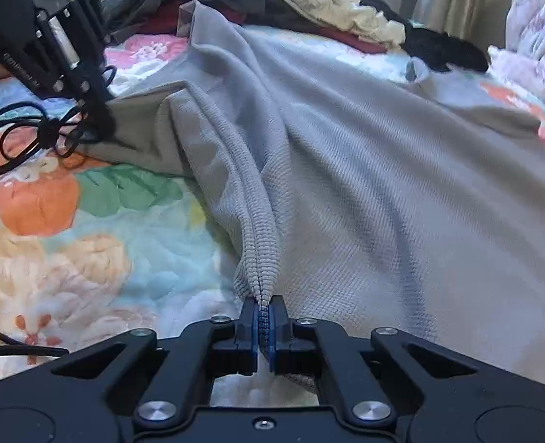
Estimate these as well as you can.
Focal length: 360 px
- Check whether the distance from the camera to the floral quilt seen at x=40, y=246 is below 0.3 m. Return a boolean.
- true
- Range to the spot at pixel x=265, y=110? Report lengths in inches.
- 11.6 in
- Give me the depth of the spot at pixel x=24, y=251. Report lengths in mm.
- 215 mm
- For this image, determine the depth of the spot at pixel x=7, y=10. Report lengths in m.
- 0.150 m
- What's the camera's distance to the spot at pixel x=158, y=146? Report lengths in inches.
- 10.8 in
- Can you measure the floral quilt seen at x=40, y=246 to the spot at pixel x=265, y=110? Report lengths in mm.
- 209 mm
